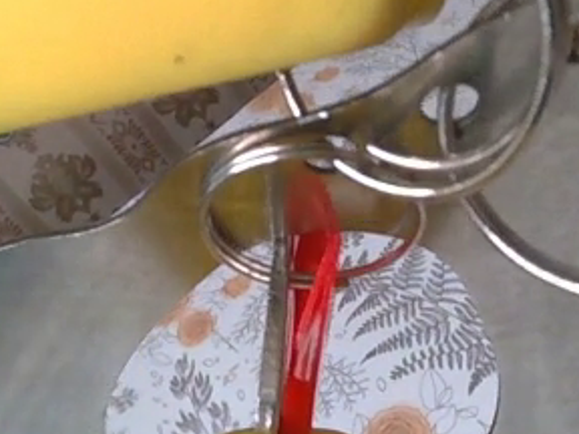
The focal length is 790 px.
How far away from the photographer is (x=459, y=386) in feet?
1.355

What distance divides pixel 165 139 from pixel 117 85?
0.706m

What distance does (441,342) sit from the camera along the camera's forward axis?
436 millimetres

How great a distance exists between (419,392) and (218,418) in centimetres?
12.5

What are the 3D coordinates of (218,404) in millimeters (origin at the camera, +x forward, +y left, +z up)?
(480, 43, -113)

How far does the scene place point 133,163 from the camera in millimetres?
739

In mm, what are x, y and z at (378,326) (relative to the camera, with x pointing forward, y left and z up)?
(463, -52, -63)

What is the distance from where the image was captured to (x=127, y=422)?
1.654ft

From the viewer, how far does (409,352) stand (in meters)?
0.441

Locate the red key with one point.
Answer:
(318, 290)

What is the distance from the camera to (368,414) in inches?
16.81

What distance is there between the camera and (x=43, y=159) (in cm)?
69.4

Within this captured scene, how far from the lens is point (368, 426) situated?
1.386 ft
